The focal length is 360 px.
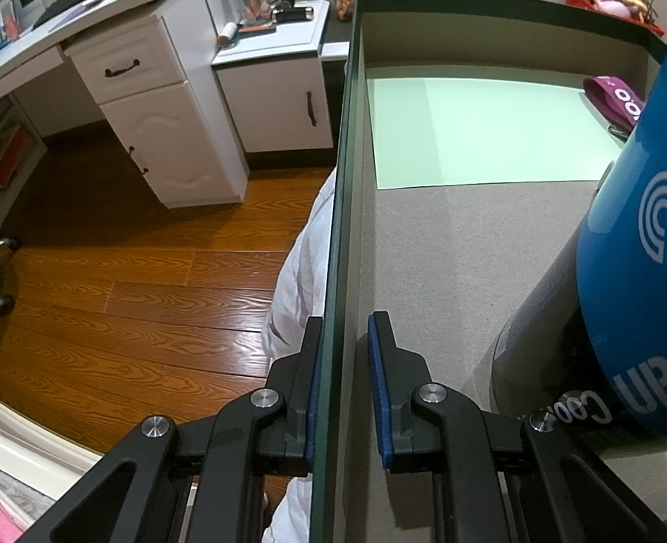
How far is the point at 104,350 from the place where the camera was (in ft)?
3.039

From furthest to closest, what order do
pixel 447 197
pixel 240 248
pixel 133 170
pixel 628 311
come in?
pixel 133 170
pixel 240 248
pixel 447 197
pixel 628 311

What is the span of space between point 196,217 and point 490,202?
44.07 inches

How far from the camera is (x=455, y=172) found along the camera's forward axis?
16.6cm

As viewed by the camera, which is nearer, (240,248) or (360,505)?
(360,505)

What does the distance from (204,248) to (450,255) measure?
1.024 meters

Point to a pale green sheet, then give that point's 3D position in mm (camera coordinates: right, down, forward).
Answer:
(483, 130), at (84, -77, 179)

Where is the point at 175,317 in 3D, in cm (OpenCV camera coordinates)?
(-45.1, 13.8, 96.3)

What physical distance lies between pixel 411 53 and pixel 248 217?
94.8 centimetres

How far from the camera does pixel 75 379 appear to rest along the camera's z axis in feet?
2.895

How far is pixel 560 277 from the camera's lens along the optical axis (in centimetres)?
8.0

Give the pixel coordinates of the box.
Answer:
(340, 212)

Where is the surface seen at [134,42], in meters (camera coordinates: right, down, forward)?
(-0.464, -0.504, 0.607)

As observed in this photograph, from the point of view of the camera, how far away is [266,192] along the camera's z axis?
1144 mm

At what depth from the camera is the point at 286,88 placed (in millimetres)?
909

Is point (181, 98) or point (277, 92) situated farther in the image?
point (277, 92)

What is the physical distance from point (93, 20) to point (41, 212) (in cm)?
116.9

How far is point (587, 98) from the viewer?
7.22 inches

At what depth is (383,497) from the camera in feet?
0.336
